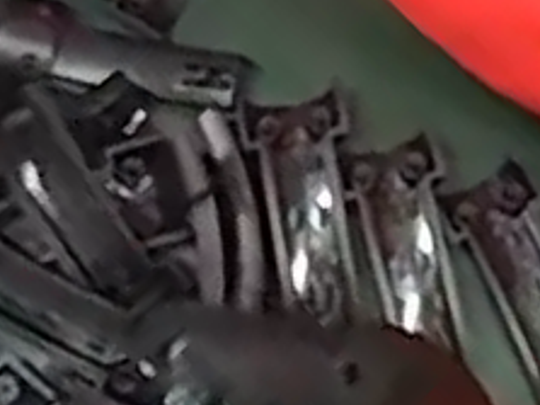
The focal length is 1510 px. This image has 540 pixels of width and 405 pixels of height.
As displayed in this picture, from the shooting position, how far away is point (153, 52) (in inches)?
14.60

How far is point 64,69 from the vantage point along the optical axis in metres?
0.370

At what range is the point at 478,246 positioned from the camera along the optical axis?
0.357m

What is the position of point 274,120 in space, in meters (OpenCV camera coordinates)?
(0.001, -0.020, 0.366)

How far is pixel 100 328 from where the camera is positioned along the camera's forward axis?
0.352 meters

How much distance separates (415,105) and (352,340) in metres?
0.107

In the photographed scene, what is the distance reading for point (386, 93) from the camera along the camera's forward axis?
37.4cm

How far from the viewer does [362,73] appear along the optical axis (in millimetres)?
375

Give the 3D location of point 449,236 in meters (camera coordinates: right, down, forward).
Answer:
(0.042, 0.008, 0.357)

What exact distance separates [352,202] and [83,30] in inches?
3.09

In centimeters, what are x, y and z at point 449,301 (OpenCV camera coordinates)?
(4.3, 2.4, 35.9)

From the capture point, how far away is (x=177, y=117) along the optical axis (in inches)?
14.55

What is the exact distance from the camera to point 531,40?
269 mm

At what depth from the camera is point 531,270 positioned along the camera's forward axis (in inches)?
14.08
